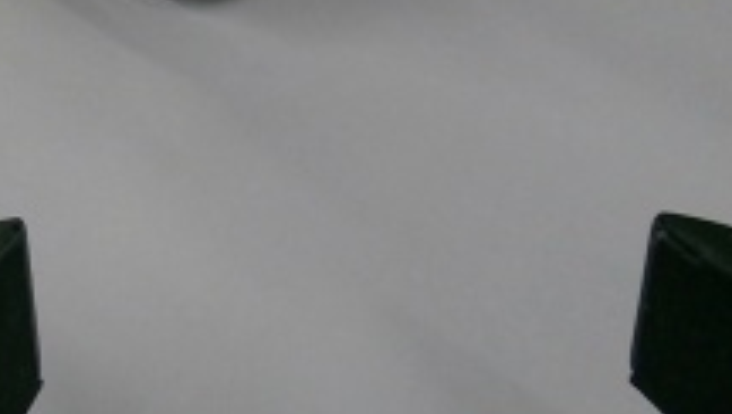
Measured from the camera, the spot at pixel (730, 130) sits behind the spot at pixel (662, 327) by 17.8 centimetres.
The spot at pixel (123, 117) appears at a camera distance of 19.3 centimetres.
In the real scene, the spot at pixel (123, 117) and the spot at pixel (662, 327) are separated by 14.6 centimetres, point to point.
